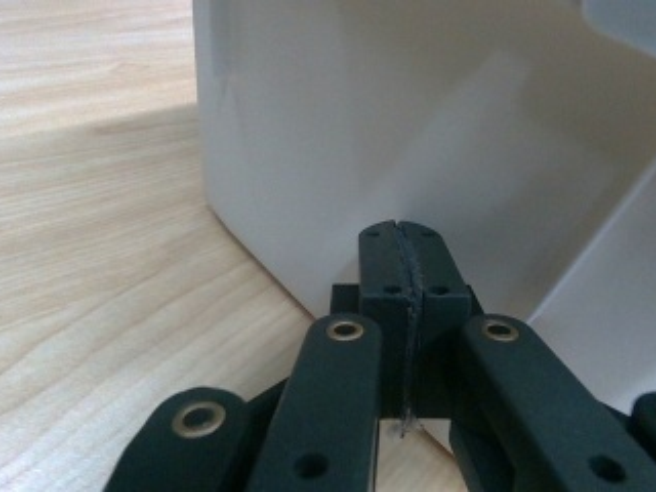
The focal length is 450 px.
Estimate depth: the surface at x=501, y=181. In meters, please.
0.082 m
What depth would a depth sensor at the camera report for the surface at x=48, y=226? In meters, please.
0.171 m
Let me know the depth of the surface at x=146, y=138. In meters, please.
0.220 m
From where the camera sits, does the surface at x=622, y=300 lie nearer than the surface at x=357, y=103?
Yes
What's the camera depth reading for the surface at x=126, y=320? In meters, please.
0.149 m
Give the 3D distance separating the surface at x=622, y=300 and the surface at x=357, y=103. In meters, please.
0.065 m
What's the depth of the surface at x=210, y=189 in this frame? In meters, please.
0.183 m
